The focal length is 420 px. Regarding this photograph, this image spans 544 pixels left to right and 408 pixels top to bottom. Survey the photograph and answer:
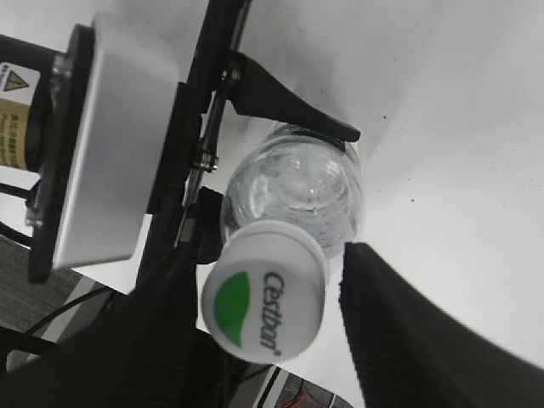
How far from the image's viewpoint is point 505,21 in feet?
0.74

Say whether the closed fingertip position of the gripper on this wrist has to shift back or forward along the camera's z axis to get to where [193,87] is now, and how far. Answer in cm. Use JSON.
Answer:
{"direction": "forward", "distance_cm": 5.9}

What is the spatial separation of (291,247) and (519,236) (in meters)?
0.22

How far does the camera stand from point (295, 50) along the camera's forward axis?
25.1 centimetres

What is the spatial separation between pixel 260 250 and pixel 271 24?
0.18 m

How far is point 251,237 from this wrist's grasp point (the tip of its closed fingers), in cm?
1.8

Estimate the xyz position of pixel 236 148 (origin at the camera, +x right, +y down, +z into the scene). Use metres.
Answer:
(-0.025, -0.027, 0.277)

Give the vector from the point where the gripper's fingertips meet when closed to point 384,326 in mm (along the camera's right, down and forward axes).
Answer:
(23, 2, -37)

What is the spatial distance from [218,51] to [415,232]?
0.17 metres

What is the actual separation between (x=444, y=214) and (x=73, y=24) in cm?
26.7

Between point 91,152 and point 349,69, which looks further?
point 349,69

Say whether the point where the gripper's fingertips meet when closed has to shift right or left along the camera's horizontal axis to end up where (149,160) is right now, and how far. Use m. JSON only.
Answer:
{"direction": "left", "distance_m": 0.034}

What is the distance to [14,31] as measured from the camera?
0.921ft

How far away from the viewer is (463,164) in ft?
0.83

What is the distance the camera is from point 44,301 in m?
1.16

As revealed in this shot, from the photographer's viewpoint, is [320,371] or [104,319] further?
[320,371]

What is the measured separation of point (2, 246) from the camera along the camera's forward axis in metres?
1.12

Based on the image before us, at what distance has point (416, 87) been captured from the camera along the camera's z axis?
0.25 metres

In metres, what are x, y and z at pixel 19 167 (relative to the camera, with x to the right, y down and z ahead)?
(-0.109, -0.009, 0.181)

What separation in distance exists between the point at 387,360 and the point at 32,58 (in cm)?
17.1

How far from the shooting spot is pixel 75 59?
0.11 meters

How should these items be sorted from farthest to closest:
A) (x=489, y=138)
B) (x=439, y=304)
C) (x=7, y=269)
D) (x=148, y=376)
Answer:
(x=7, y=269), (x=439, y=304), (x=489, y=138), (x=148, y=376)

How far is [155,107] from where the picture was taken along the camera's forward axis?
0.375 ft

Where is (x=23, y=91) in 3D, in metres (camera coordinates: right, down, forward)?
(-0.097, -0.038, 0.163)

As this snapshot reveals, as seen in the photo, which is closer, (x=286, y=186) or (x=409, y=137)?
(x=286, y=186)

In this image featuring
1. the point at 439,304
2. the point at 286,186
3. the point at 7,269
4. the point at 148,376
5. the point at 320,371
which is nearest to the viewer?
the point at 148,376
